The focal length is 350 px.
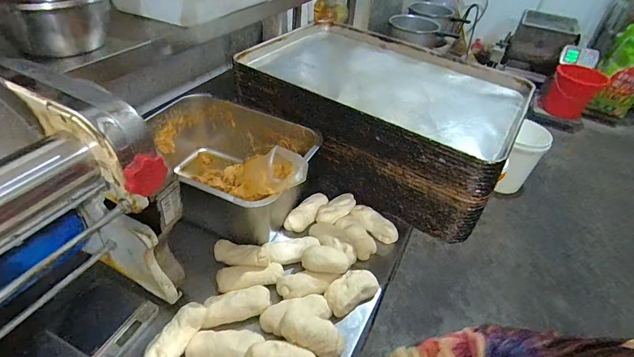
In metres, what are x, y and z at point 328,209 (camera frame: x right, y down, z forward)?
(0.024, 0.063, 0.717)

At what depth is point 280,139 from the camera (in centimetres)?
78.2

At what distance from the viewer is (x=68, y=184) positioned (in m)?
0.383

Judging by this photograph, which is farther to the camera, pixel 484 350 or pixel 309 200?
pixel 309 200

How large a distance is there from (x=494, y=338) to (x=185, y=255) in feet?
1.871

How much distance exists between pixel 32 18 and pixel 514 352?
0.737 meters

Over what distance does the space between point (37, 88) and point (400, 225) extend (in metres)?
0.640

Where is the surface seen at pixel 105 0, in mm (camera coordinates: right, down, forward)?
(-350, -295, 583)

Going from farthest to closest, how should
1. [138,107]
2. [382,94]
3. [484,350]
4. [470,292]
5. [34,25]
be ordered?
1. [470,292]
2. [138,107]
3. [382,94]
4. [34,25]
5. [484,350]

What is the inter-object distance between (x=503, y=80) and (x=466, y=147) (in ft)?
1.173

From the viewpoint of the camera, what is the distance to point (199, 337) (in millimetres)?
519

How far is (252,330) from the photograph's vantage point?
0.555 m

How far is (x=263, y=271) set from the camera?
2.006ft

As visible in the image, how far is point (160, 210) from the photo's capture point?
17.71 inches

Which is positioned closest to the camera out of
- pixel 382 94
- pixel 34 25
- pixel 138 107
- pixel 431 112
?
pixel 34 25

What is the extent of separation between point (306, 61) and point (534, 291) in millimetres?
1599

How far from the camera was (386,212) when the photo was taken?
754mm

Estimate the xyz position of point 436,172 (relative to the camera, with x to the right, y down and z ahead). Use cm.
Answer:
(21.6, -1.0, 63.3)

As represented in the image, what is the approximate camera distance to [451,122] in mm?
718

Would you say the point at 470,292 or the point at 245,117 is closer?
the point at 245,117

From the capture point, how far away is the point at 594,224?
2.015 metres

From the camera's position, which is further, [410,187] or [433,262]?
[433,262]

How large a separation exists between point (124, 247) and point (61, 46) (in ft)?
1.177
